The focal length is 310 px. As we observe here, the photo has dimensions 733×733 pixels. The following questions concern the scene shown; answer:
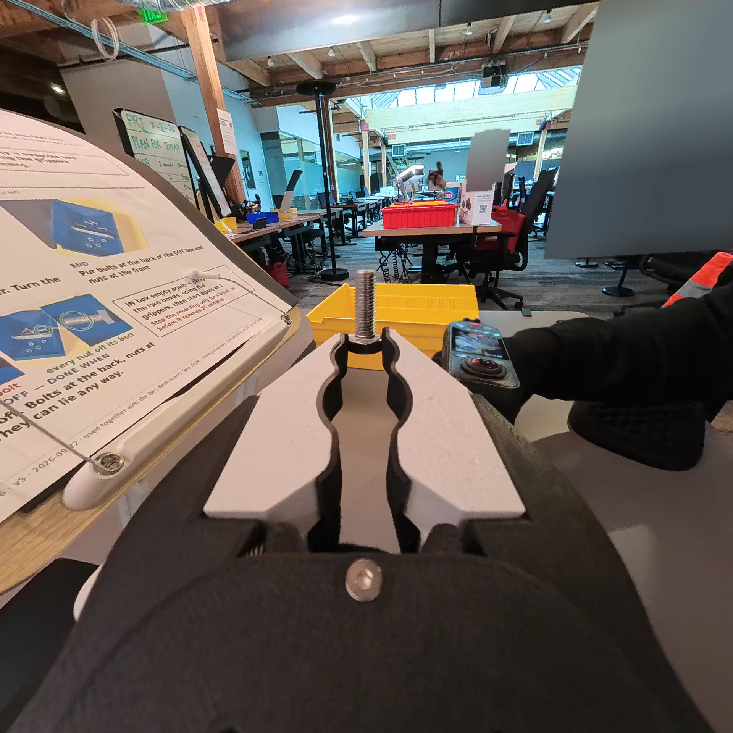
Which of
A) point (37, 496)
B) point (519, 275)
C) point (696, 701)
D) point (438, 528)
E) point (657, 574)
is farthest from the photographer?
point (519, 275)

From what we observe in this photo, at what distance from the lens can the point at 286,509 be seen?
0.064 meters

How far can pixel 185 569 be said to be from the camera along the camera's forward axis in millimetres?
54

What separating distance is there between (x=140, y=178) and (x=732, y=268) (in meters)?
2.482

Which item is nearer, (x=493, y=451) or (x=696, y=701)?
(x=493, y=451)

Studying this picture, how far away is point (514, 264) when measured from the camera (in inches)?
92.13

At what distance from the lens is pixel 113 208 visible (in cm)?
26.3

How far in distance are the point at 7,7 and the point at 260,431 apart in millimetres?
6417

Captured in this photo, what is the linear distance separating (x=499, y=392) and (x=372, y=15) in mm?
4692

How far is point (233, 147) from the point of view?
3.932 metres

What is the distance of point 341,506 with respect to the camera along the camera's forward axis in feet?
1.055

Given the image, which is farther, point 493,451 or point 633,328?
point 633,328

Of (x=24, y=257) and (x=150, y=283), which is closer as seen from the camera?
(x=24, y=257)

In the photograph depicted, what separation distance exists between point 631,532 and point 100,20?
6.262m

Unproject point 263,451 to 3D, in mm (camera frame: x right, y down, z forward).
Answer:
(-26, 21, 76)

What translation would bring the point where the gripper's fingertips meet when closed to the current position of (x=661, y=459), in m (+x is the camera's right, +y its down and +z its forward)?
(0.321, 0.117, 0.183)

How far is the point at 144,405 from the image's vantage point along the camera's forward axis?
187 mm

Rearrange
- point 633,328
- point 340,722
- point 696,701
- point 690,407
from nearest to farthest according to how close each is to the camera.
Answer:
point 340,722, point 696,701, point 633,328, point 690,407

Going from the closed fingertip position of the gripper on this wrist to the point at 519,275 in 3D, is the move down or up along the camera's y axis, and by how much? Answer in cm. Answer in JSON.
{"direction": "up", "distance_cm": 105.2}

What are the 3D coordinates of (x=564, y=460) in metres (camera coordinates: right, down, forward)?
(0.228, 0.109, 0.355)

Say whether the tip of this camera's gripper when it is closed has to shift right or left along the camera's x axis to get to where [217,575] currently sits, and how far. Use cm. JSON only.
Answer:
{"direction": "left", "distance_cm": 2.4}

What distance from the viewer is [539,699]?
3.8cm

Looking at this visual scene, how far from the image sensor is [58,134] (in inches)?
11.64

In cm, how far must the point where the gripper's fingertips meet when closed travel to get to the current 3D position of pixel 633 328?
34.7

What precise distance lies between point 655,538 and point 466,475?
337mm

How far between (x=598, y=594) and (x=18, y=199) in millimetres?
356

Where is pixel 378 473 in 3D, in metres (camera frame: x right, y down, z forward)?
(0.013, 0.123, 0.356)
